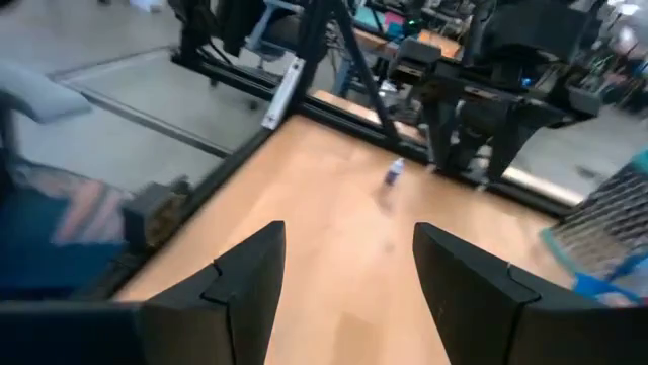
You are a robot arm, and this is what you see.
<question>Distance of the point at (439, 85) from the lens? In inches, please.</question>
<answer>~11.1 in</answer>
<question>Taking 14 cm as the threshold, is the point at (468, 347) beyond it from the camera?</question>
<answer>no</answer>
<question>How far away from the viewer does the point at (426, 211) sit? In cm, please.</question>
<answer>~53.8 cm</answer>
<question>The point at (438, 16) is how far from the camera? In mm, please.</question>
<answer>~2709 mm</answer>
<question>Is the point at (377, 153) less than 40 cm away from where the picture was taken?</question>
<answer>no</answer>
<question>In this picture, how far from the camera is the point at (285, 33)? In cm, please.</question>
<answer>~216.6 cm</answer>
